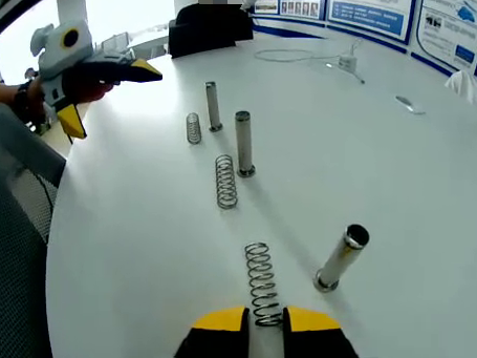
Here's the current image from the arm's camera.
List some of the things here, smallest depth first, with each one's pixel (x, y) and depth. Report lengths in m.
1. metal cylinder rod: [354, 237], 0.088 m
2. metal spring: [266, 312], 0.121 m
3. metal cylinder rod: [242, 119], 0.151 m
4. metal spring: [225, 185], 0.186 m
5. metal cylinder rod: [212, 97], 0.210 m
6. metal spring: [192, 120], 0.256 m
7. white power adapter: [347, 63], 0.410 m

